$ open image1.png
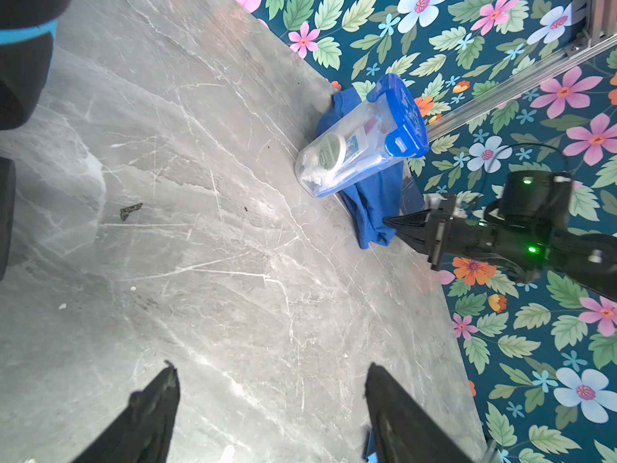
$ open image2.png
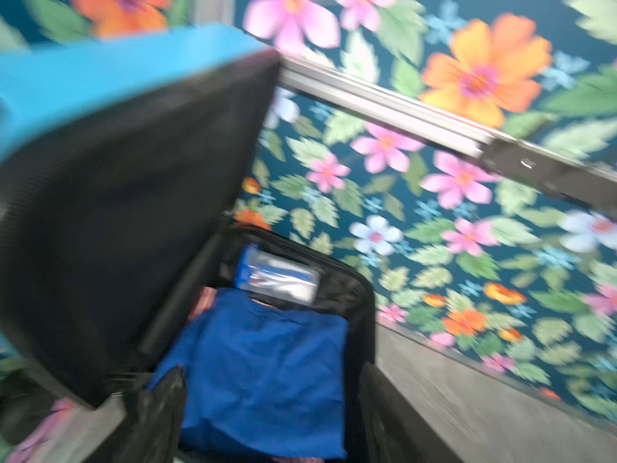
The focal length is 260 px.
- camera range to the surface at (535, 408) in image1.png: 61.1 centimeters
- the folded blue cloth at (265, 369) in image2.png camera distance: 41.3 centimeters
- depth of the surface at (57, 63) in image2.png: 12.5 centimeters
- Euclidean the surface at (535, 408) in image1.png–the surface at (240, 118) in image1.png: 79.6 centimeters
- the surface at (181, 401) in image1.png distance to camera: 17.5 centimeters
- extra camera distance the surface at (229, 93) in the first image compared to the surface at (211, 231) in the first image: 7.3 centimeters
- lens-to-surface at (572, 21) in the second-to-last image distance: 58.6 centimeters
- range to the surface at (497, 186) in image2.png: 42.1 centimeters
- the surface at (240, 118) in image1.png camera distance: 30.8 centimeters
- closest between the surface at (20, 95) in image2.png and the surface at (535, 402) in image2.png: The surface at (20, 95) in image2.png
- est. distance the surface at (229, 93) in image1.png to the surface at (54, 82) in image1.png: 17.3 centimeters
